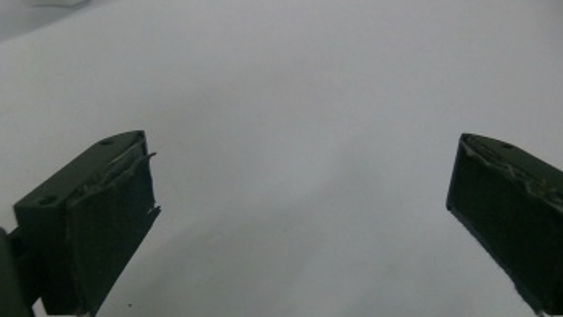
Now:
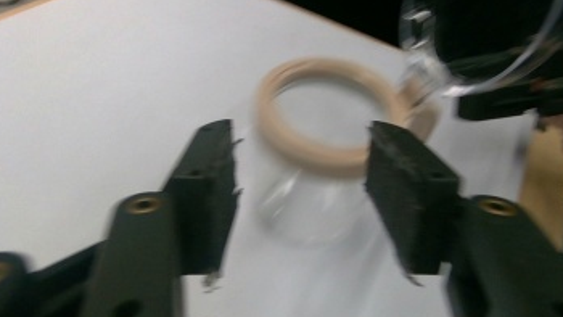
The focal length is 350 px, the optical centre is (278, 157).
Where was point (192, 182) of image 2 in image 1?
on the gripper
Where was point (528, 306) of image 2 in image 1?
on the gripper
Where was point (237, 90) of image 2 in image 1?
out of view
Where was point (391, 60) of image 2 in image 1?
out of view
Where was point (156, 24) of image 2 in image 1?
out of view
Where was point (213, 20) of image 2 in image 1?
out of view
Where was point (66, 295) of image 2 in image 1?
on the gripper
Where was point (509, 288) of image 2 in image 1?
on the gripper
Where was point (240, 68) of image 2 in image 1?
out of view
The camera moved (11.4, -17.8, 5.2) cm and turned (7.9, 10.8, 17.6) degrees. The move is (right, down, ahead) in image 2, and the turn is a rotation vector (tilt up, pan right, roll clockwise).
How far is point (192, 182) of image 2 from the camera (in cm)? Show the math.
In image 1: it moves with the camera, so can't triangulate
Depth by eye ≈ 7.9 cm
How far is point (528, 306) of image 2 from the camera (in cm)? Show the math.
In image 1: it moves with the camera, so can't triangulate
Depth by eye ≈ 5.0 cm
